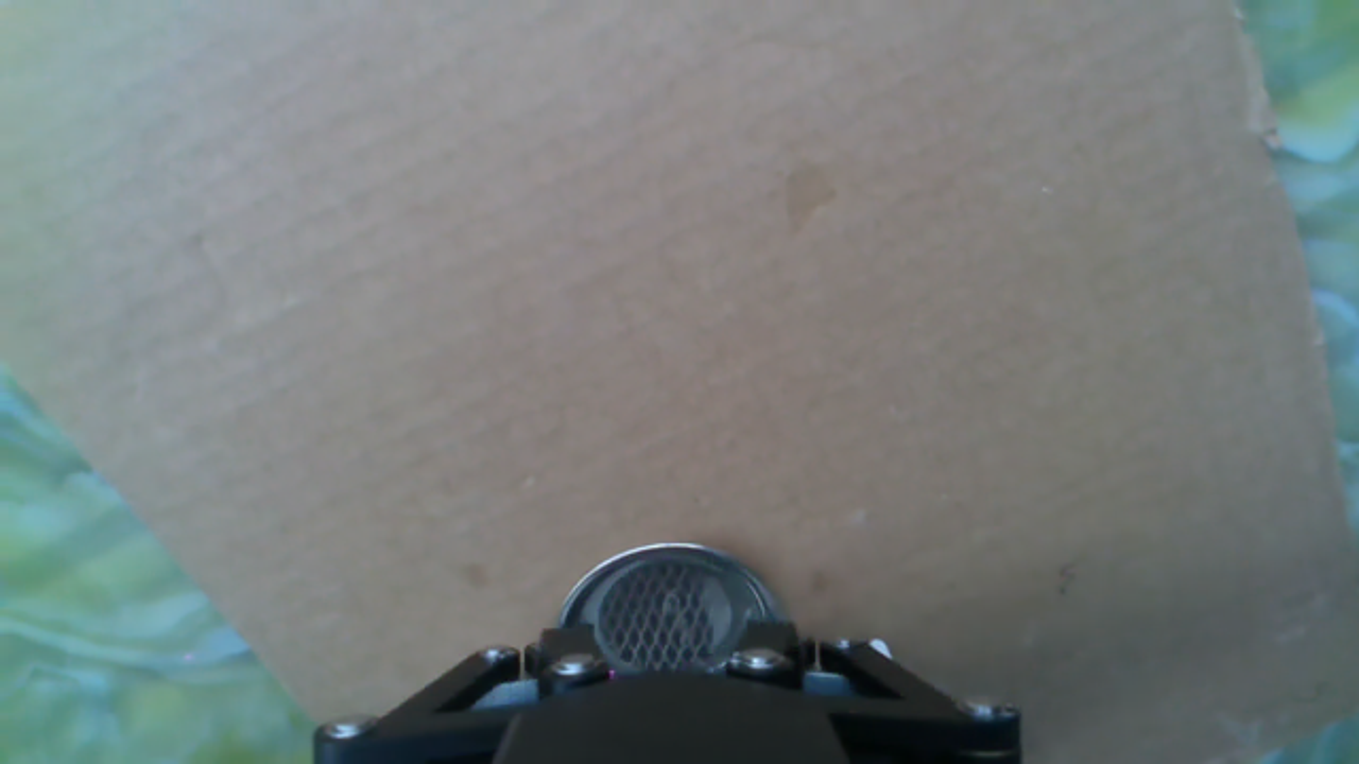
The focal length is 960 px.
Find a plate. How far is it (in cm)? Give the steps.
Location: (667, 601)
Edge pixels: (563, 610), (775, 603)
Apparent span = √((775 − 563)² + (610 − 603)²) = 212 px
True span ≈ 5.7 cm
Distance from the camera = focal length × true span / apparent span = 960 × 5.7 / 212 = 25.8 cm
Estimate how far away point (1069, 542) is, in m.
0.27
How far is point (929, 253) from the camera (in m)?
0.23
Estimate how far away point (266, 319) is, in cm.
22.3
